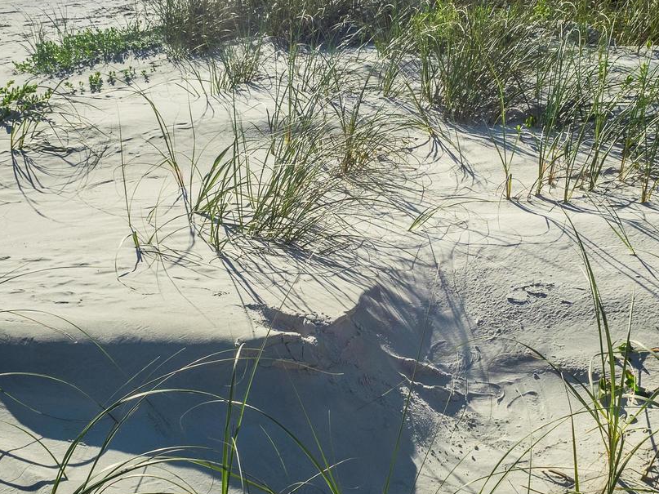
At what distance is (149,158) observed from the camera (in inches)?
149

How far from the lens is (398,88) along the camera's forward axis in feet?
15.0

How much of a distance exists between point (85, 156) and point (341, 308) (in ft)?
7.44

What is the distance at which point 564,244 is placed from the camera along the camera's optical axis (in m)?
2.65

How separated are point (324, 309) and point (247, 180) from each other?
3.56 feet

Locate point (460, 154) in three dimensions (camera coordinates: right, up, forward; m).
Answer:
(0.73, 0.52, 3.69)

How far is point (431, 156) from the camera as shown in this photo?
3.74 metres

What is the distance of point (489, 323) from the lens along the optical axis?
7.79 feet

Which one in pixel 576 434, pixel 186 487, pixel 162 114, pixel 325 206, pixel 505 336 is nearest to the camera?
pixel 186 487

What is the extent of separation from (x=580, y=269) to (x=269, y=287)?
117 cm

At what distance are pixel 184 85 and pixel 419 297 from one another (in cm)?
339

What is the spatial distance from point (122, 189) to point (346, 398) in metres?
1.87

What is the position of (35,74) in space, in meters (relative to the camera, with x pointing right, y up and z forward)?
(-2.57, 1.51, 5.89)

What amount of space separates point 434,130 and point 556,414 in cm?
227

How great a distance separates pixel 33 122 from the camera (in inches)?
172

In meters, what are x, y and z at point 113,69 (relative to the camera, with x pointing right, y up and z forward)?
(-1.89, 1.56, 5.89)

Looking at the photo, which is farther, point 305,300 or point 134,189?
point 134,189

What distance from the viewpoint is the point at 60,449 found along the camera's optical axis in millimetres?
1675

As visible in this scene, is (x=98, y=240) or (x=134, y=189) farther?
(x=134, y=189)

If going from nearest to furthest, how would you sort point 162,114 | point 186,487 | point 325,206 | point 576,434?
point 186,487
point 576,434
point 325,206
point 162,114

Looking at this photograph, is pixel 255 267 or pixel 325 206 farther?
pixel 325 206

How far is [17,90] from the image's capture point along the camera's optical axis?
4803 millimetres

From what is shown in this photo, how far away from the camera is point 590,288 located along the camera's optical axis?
2.49m
